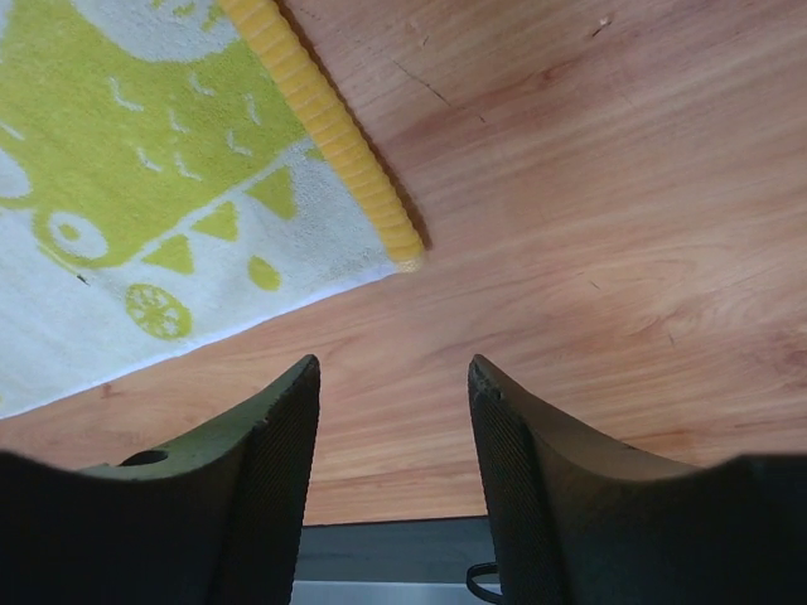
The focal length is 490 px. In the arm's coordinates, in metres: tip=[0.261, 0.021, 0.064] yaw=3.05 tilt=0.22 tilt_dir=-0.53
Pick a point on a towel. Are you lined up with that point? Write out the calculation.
Towel: pixel (194, 192)
Spot straight below the gripper: (420, 267)
Error right in the image: about -0.083 m
Error up in the image: about 0.023 m
Image right, in the arm's axes = (cos(yaw), sin(yaw)) = (cos(3.05), sin(3.05)) = (-0.996, 0.091)
Image up, in the arm's axes = (-sin(yaw), cos(yaw)) = (-0.091, -0.996)
Move = error right * image right + error up * image up = -0.083 * (-0.996, 0.091) + 0.023 * (-0.091, -0.996) = (0.081, -0.030) m
New position = tip + move = (0.261, 0.021) + (0.081, -0.030) = (0.342, -0.009) m
Distance to move = sqrt(0.081^2 + (-0.030)^2) = 0.086 m
Lined up (within 0.02 m)? 0.086 >= 0.02, so no
